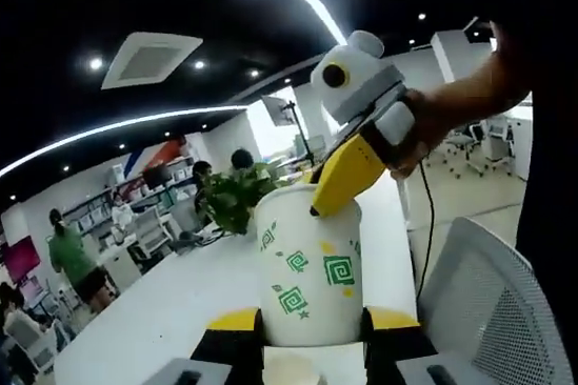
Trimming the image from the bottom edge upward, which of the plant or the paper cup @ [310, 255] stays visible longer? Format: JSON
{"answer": "the plant"}
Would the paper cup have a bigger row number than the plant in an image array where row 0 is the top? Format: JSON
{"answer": "yes"}
